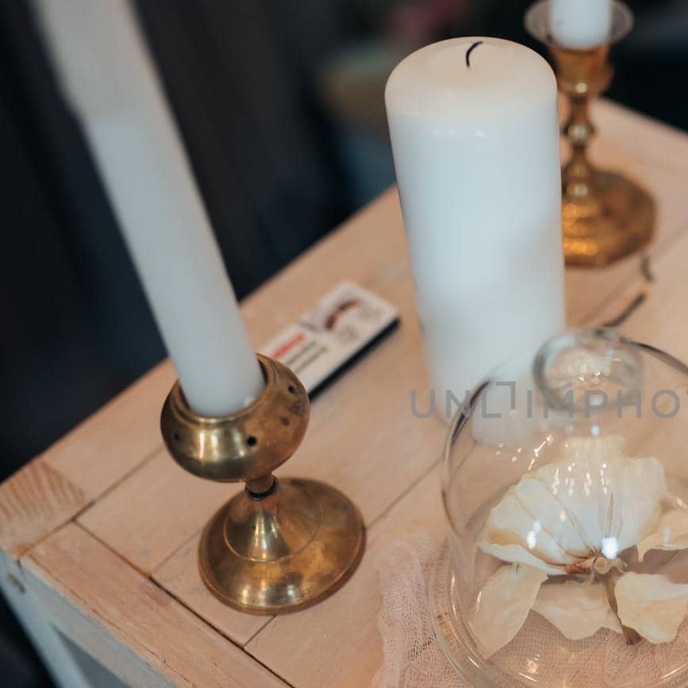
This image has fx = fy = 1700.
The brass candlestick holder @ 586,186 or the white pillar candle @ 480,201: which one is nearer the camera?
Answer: the white pillar candle
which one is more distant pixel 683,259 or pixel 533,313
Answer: pixel 683,259
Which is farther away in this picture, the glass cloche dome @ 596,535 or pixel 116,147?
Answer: the glass cloche dome @ 596,535
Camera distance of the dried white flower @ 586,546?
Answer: 63.9 cm
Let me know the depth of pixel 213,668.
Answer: 64.1 cm
